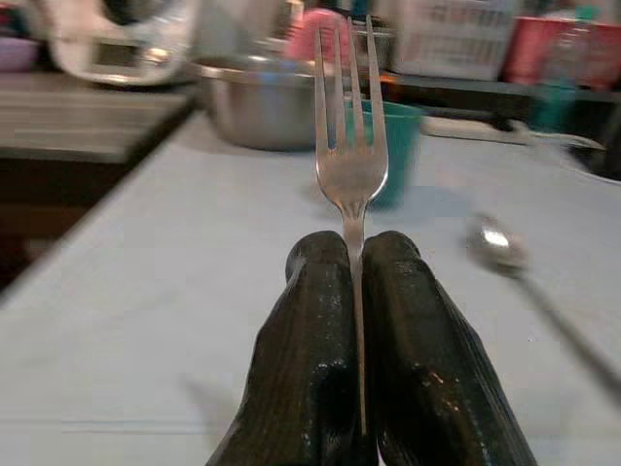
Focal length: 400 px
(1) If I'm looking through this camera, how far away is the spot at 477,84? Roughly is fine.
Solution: 0.82 m from the camera.
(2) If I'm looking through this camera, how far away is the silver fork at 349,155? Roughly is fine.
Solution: 0.12 m from the camera.
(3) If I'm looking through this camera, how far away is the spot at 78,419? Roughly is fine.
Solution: 0.17 m from the camera.
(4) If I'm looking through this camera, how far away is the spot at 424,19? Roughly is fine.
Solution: 0.79 m from the camera.
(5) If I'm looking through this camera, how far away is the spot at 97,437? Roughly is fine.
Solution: 0.16 m from the camera.
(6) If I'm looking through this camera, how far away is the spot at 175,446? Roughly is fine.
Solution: 0.16 m from the camera.
